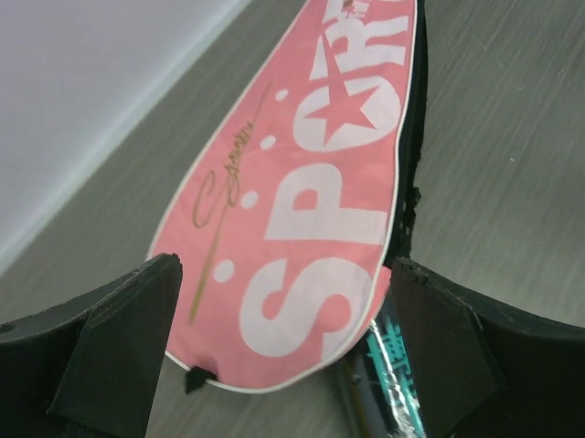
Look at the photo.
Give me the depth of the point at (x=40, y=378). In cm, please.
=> about 6.7 cm
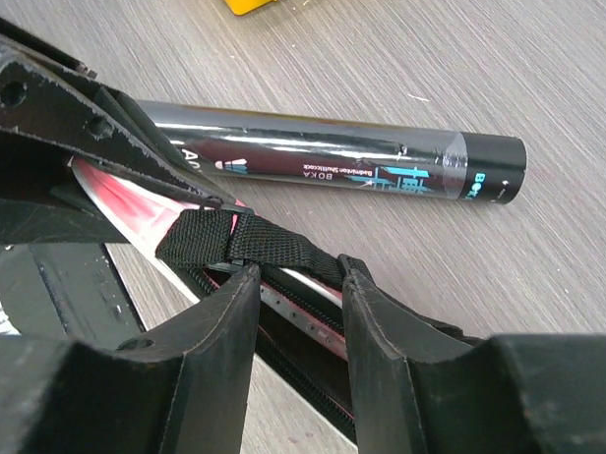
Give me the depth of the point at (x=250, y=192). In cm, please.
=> about 40.3 cm
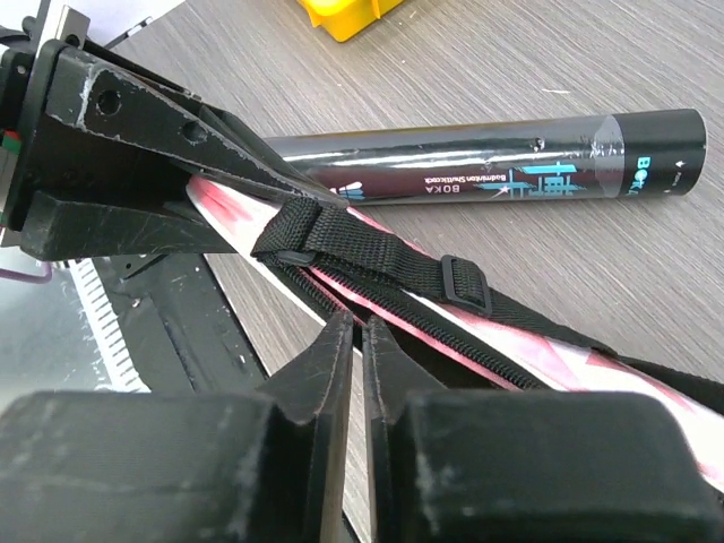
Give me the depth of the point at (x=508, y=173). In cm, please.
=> about 34.6 cm
